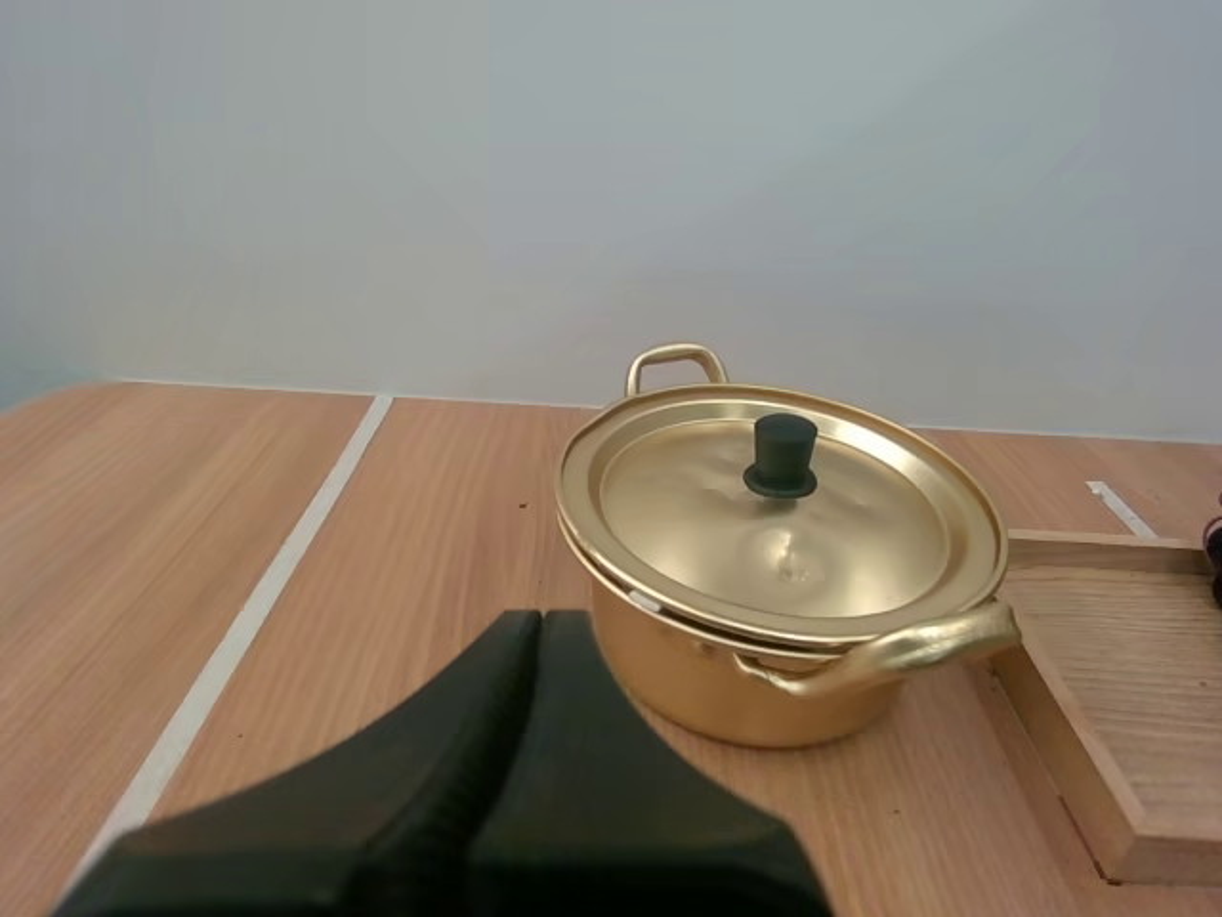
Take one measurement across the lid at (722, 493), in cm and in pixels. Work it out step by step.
True size ≈ 16.4 cm
Opposite edges: (575, 436), (984, 597)
Size in the image = √((984 - 575)² + (597 - 436)²) = 440 px
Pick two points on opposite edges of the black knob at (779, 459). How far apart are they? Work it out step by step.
True size ≈ 3.1 cm
Opposite edges: (779, 413), (779, 497)
Size in the image = 497 - 413 = 84 px
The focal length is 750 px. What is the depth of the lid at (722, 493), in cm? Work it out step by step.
Depth = focal length · true size / size in the image = 750 · 16.4 / 440 = 28.0 cm
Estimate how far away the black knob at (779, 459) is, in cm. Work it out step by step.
Depth = focal length · true size / size in the image = 750 · 3.1 / 84 = 27.7 cm
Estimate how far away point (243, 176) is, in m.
0.427
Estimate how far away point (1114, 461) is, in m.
0.480
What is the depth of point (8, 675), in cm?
28.5
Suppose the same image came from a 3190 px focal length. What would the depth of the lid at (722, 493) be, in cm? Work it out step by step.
Depth = focal length · true size / size in the image = 3190 · 16.4 / 440 = 118.9 cm
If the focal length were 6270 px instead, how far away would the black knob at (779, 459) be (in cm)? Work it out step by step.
Depth = focal length · true size / size in the image = 6270 · 3.1 / 84 = 231.4 cm
